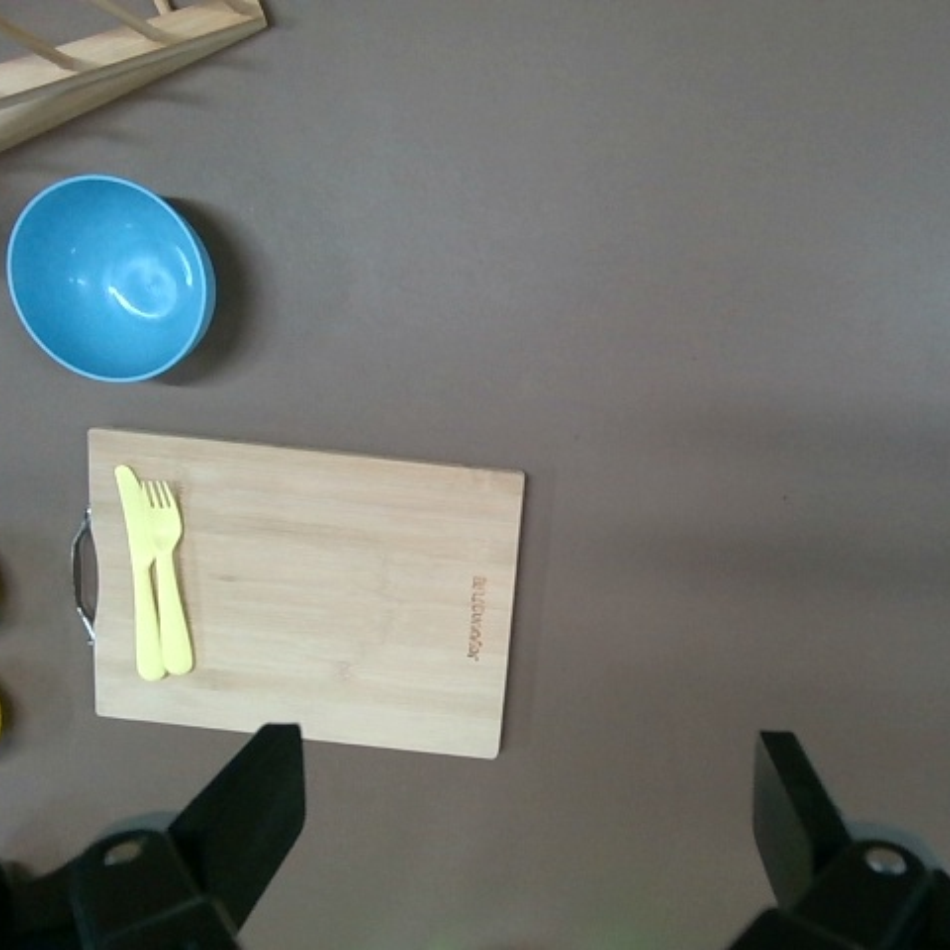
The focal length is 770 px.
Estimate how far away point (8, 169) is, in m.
0.546
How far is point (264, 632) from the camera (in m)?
0.603
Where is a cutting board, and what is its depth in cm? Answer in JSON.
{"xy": [349, 578], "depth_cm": 59.3}
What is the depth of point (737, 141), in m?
0.541
